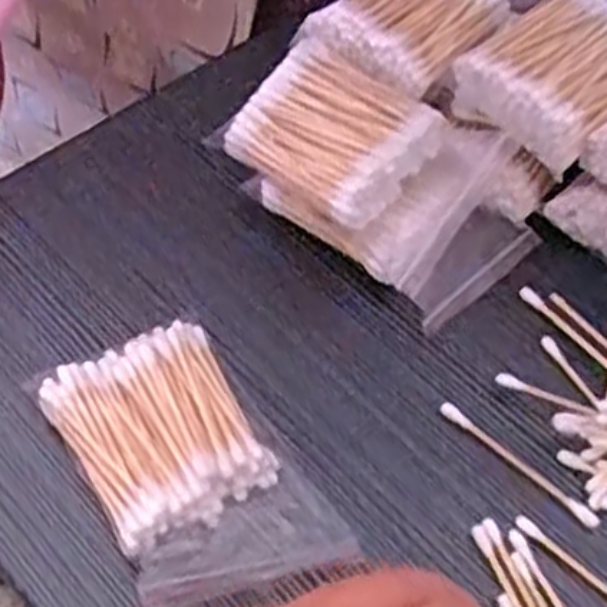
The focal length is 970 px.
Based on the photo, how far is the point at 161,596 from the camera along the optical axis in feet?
1.06

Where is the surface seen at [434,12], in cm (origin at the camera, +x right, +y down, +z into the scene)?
(5.8, -13.0, 43.7)

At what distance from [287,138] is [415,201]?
2.35 inches

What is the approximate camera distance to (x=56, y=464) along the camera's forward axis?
1.212 ft

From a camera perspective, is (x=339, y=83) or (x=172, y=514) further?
(x=339, y=83)

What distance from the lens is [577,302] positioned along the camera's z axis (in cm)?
42.3

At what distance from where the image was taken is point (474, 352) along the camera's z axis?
40.4cm

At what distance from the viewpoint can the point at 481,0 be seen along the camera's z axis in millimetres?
443

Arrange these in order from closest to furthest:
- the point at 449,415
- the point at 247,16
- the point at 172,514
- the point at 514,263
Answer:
the point at 172,514 < the point at 449,415 < the point at 514,263 < the point at 247,16

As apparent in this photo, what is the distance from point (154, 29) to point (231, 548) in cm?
43.1

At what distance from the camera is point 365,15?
0.43 metres

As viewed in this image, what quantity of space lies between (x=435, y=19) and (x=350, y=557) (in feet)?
0.78

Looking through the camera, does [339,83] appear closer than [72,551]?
No

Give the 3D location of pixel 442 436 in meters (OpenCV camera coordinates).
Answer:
(0.054, 0.052, 0.383)

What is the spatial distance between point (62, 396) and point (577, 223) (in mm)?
230

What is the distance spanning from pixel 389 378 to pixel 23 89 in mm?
535

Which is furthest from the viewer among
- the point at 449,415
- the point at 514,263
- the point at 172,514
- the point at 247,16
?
the point at 247,16

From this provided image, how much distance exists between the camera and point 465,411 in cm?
39.0

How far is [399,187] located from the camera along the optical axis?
0.41m

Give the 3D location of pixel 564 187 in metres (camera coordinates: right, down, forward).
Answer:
(0.113, -0.051, 0.432)

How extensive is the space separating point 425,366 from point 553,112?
0.372 ft

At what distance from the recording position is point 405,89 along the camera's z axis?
423 millimetres

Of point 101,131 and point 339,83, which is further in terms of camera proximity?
point 101,131
